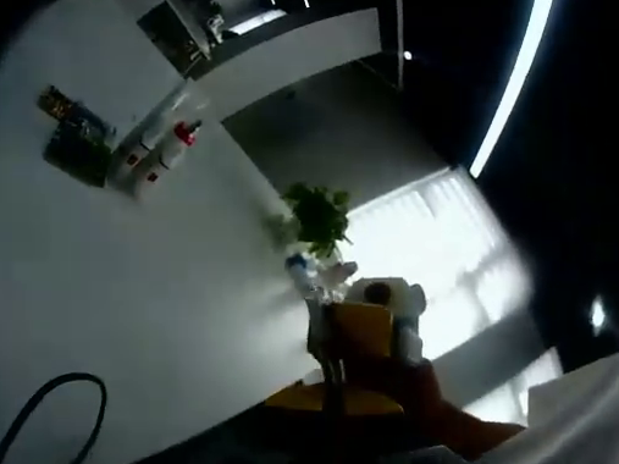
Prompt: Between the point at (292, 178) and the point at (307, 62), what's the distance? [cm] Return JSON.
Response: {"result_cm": 138}

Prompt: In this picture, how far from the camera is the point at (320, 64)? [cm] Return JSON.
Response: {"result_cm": 248}

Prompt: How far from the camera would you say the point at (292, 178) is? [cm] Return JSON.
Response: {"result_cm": 291}

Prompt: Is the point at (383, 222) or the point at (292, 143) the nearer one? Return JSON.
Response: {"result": "point at (383, 222)"}

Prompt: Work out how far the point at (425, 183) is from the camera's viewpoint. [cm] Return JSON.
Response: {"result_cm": 260}

